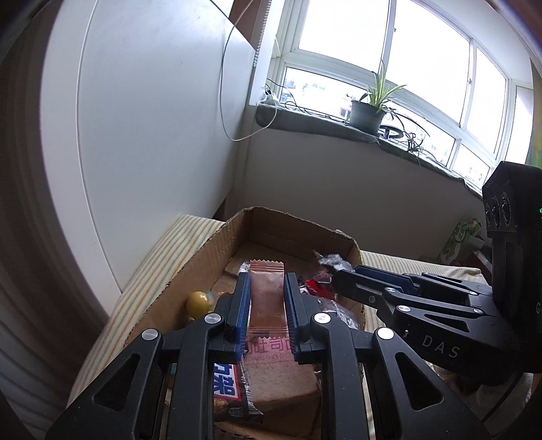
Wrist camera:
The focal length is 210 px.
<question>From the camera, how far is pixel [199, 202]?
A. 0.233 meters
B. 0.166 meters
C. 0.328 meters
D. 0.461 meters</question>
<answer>D</answer>
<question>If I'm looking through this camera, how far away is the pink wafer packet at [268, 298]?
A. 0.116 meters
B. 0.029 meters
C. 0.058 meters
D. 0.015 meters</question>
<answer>A</answer>
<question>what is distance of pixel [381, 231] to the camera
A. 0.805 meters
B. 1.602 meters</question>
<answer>A</answer>
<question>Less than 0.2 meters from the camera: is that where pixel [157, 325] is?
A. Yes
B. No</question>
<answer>A</answer>
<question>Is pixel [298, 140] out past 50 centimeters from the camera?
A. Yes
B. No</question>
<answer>A</answer>
